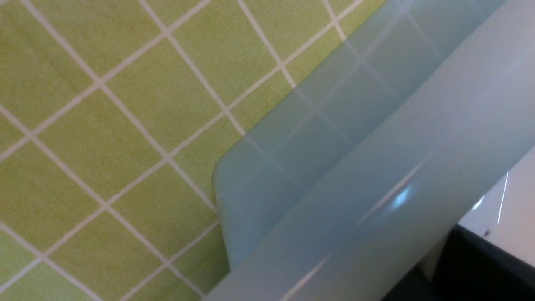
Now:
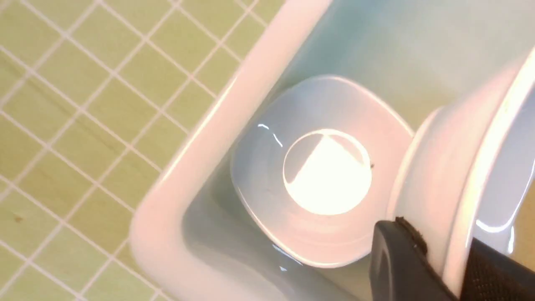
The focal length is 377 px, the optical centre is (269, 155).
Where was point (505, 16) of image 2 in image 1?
out of view
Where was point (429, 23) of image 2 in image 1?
out of view
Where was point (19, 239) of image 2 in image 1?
out of view
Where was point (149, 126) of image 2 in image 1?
[139, 55]
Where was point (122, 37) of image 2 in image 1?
out of view
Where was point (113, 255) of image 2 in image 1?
[44, 254]
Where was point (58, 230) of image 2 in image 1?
out of view
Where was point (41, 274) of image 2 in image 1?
out of view
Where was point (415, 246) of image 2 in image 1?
on the gripper
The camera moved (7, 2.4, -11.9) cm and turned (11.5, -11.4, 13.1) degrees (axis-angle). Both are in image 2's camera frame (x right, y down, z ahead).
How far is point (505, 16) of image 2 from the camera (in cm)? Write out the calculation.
In image 1: out of view, so can't triangulate
Depth by eye ≈ 38.1 cm
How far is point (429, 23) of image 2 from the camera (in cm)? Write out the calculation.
In image 1: out of view, so can't triangulate
Depth by eye ≈ 36.5 cm
